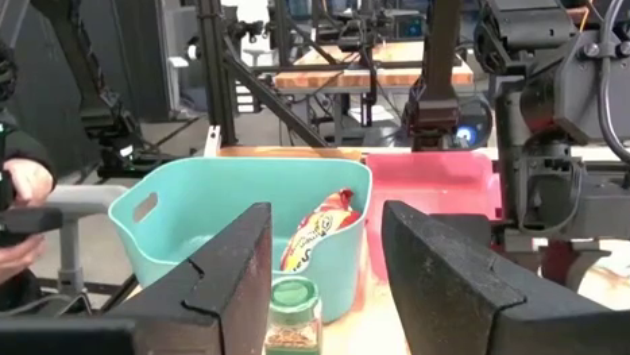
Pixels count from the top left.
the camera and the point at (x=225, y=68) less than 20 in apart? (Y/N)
N
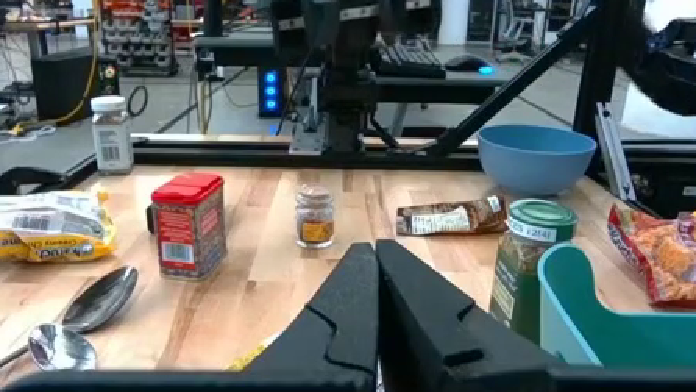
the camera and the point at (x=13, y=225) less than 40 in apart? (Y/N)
Y
